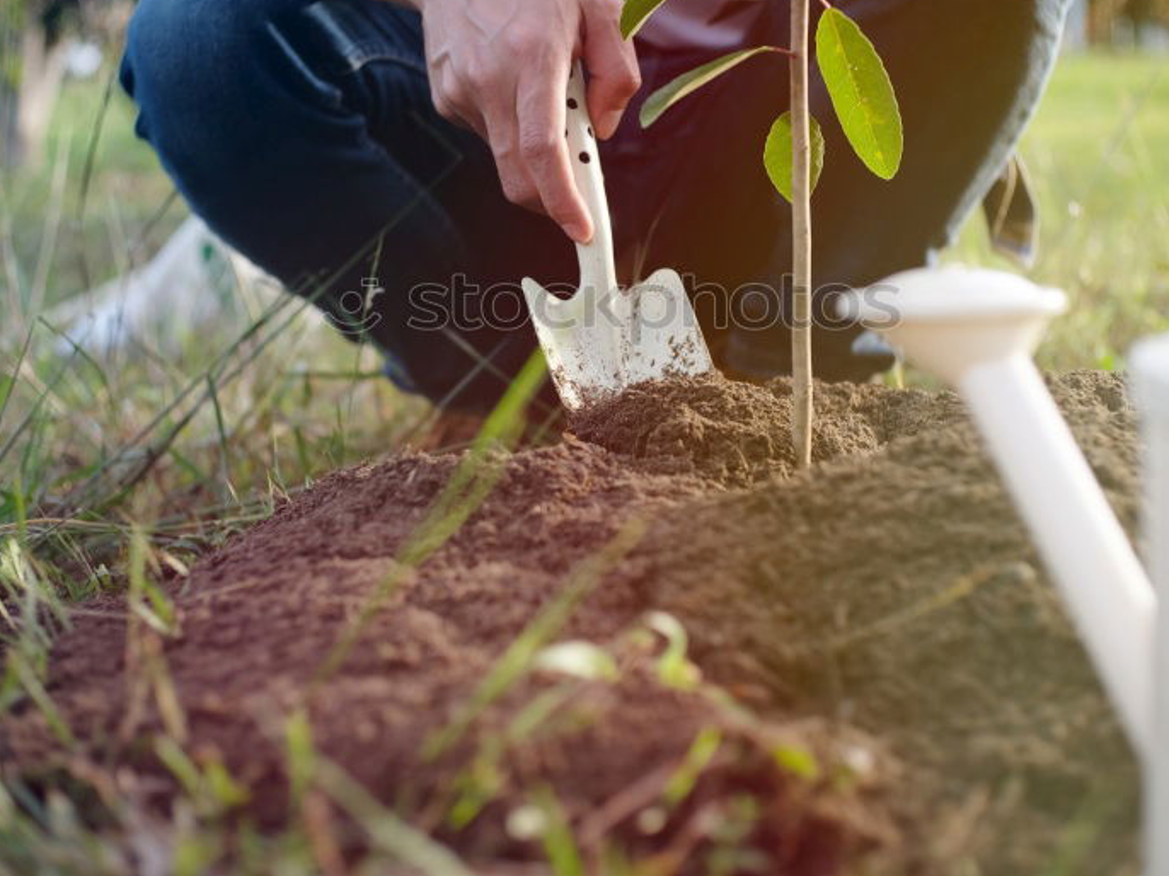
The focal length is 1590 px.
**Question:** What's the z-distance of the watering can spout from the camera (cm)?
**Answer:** ~55.8cm

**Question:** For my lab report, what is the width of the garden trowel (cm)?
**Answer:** ~8.8cm

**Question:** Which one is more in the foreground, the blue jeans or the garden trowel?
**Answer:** the garden trowel

